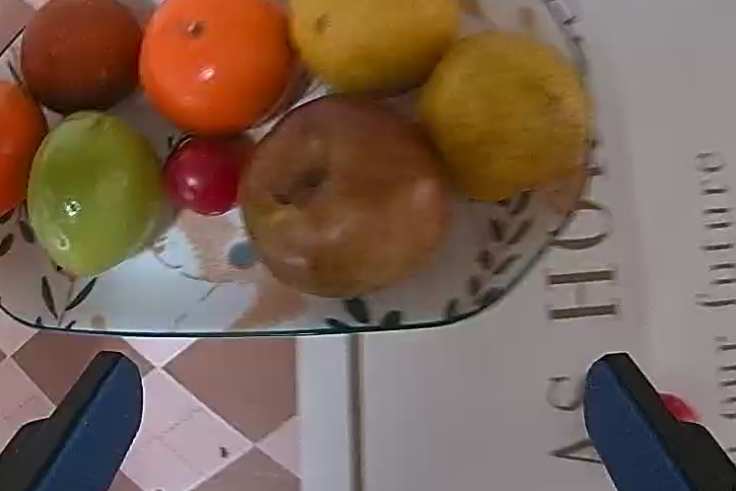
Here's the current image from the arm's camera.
(1) What should the robot do to move the green apple @ <92, 191> to where the bright tangerine @ <218, 56> is? Give the distances along the camera's left/right, up/down and forward/back. [cm]
Solution: right by 4.5cm / up by 4.7cm / forward by 0.5cm
(2) If the bright tangerine stays put, which way does the big brownish apple @ <348, 196> go to reach it, right or left?
Solution: left
(3) Along the horizontal axis of the image, is the dark brownish orange @ <82, 51> left or right of the big brownish apple @ <348, 196>?
Solution: left
(4) Is the big brownish apple @ <348, 196> on the right-hand or left-hand side of the small red fruit @ <205, 175> in this picture?
Solution: right
(5) Is the big brownish apple @ <348, 196> more than 10cm wide?
Solution: no
(6) If the dark brownish orange @ <82, 51> were slid to the small red fruit @ <205, 175>, which way would it move in the image, down or up?
Solution: down
